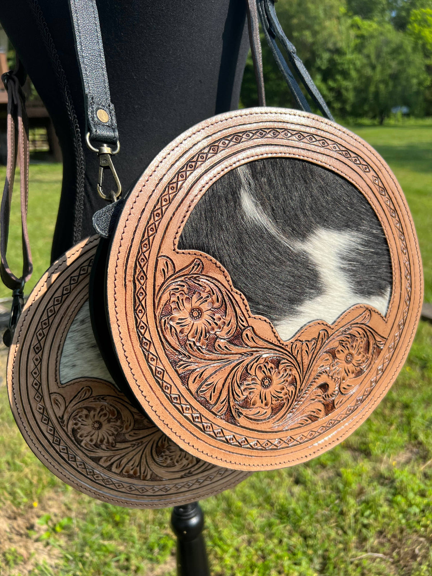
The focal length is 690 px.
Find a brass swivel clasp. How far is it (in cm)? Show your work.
Pixel: (105, 165)
Edge pixels: (89, 133), (113, 201)
Span in the image = √((113 - 89)² + (201 - 133)²) = 72 px
Real span ≈ 4.6 cm
Depth = focal length × real span / span in the image = 690 × 4.6 / 72 = 44.1 cm
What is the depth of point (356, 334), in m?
0.508
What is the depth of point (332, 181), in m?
0.485
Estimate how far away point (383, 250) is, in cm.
51.1
